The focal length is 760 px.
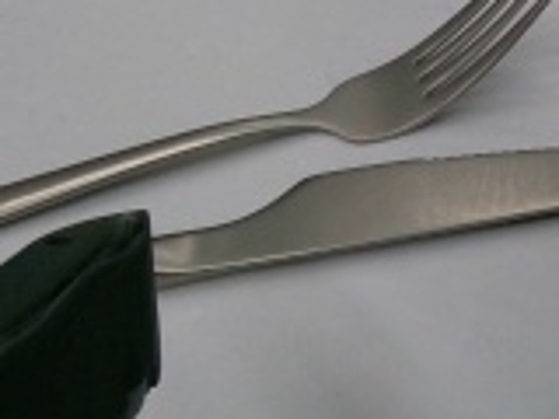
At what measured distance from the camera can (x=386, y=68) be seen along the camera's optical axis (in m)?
0.185

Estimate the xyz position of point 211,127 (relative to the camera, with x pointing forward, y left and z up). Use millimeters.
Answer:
(190, 16, 20)

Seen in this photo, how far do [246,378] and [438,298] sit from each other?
40 mm

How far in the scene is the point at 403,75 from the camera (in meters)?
0.181

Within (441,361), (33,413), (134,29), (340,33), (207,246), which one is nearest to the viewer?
(33,413)

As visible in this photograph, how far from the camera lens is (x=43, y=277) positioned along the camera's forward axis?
7.4cm

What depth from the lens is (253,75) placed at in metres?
0.203

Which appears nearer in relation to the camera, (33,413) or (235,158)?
(33,413)

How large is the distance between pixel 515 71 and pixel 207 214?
0.079 meters

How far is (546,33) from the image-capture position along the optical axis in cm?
17.8

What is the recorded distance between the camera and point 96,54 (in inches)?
9.04

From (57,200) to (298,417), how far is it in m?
0.086

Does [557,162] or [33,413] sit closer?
[33,413]

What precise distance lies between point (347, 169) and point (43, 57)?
0.110m

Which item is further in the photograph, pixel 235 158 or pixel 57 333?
pixel 235 158

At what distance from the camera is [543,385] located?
0.128 m

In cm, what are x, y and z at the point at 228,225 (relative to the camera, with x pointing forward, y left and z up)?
(16.9, 1.0, -0.3)

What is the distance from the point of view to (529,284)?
140 mm

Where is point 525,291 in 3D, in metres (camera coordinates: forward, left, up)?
(0.140, -0.047, -0.016)

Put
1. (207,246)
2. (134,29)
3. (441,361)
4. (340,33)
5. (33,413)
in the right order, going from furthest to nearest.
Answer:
(134,29)
(340,33)
(207,246)
(441,361)
(33,413)

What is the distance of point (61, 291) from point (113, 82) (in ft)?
0.510

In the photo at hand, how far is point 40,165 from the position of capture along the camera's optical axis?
207 mm

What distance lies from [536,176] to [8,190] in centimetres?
12.6
